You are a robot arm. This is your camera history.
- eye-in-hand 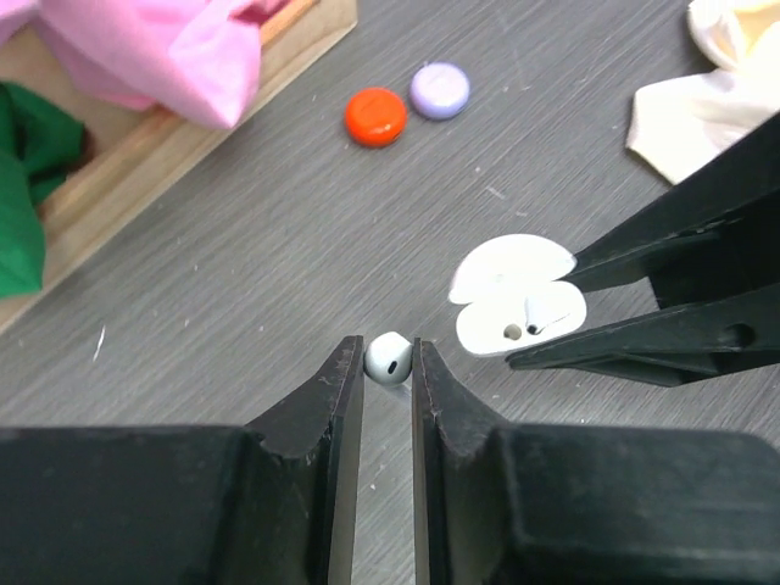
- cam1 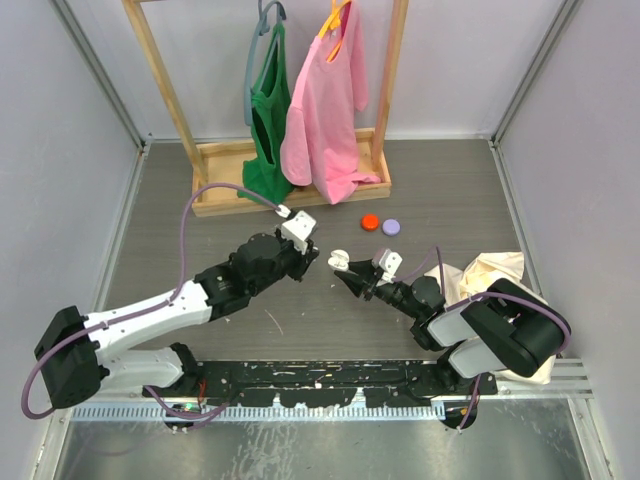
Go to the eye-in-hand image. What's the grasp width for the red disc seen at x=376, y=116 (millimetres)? 49 mm
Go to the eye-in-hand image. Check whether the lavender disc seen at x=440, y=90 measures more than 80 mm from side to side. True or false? false
